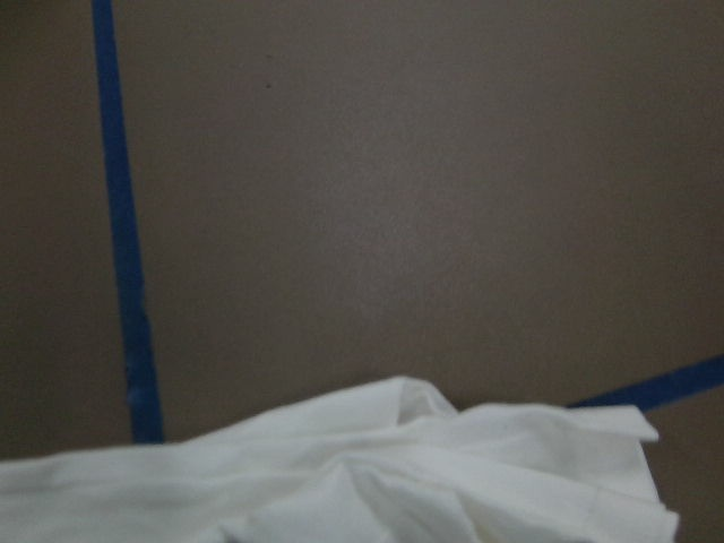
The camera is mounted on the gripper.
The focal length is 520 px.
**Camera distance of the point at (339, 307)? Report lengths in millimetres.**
202

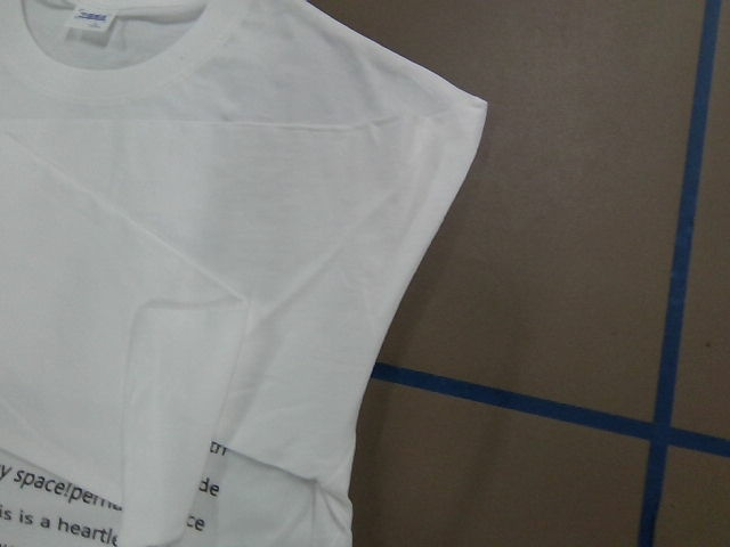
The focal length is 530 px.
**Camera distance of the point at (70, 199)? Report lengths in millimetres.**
349

